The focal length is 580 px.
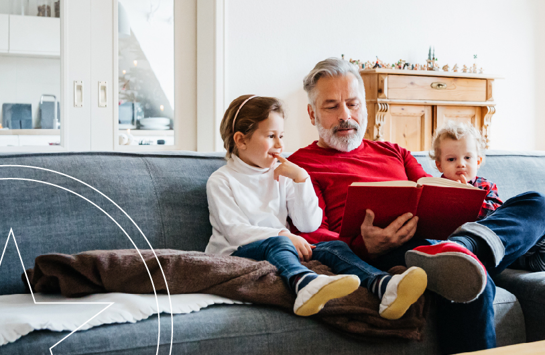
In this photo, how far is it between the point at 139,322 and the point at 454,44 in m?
3.65

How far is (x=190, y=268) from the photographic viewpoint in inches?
48.7

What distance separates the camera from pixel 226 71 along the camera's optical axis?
3.42m

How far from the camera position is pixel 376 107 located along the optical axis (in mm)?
3572

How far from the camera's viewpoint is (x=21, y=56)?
10.1ft

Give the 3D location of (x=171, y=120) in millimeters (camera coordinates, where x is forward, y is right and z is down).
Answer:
(3470, -598, -339)

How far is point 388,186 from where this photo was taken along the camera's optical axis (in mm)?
1338

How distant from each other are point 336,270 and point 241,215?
0.32 m

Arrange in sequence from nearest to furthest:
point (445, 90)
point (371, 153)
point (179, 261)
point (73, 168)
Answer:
point (179, 261) < point (73, 168) < point (371, 153) < point (445, 90)

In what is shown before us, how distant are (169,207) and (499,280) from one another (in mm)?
957

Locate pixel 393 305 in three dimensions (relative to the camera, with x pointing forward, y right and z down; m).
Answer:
(1.16, 0.24, 0.25)

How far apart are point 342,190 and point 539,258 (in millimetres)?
579

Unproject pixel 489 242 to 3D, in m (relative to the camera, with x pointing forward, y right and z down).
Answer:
(1.34, 0.50, 0.15)

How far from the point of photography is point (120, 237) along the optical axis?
1.50 m

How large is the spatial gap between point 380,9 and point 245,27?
1.01 meters

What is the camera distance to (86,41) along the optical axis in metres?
3.18

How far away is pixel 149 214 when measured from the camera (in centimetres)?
156

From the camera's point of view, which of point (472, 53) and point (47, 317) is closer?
point (47, 317)

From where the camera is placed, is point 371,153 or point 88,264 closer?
point 88,264

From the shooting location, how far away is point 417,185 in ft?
4.45

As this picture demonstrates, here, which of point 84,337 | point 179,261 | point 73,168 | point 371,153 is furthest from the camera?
point 371,153

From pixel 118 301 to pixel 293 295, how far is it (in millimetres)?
357

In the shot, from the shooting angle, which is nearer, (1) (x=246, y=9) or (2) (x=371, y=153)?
(2) (x=371, y=153)
